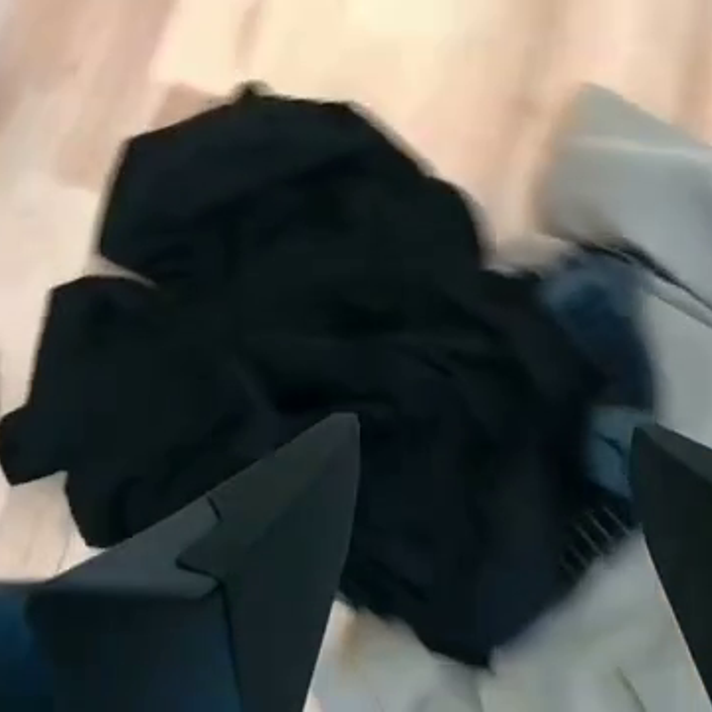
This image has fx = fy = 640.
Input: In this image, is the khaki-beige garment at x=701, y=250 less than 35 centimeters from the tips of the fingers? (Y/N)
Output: Y
